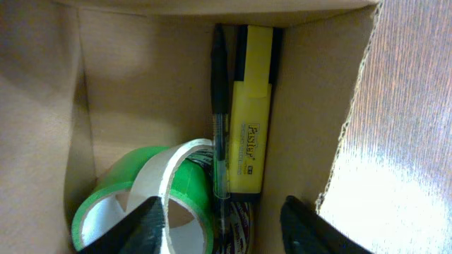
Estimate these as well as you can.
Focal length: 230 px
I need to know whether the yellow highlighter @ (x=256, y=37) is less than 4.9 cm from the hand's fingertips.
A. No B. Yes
A.
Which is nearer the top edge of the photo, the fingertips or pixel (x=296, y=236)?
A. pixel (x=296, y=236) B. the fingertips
B.
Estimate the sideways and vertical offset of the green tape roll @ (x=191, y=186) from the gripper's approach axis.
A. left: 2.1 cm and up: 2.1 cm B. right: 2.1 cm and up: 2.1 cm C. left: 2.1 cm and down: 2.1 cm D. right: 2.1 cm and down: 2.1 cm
C.
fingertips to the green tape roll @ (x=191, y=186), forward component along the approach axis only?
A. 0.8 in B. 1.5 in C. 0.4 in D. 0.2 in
B.
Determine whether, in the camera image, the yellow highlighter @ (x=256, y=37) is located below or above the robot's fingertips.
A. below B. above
B.
